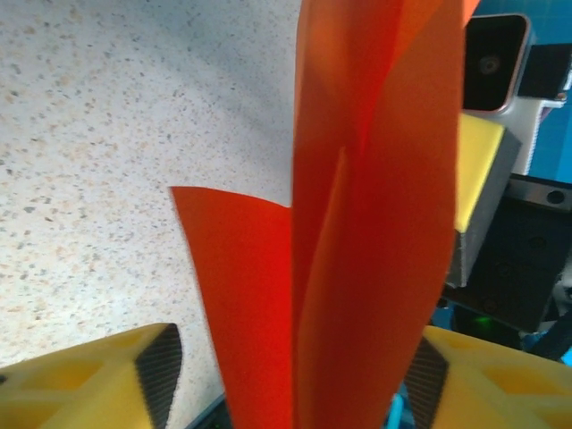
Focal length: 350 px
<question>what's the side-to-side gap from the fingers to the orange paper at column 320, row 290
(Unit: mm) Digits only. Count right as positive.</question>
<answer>6</answer>
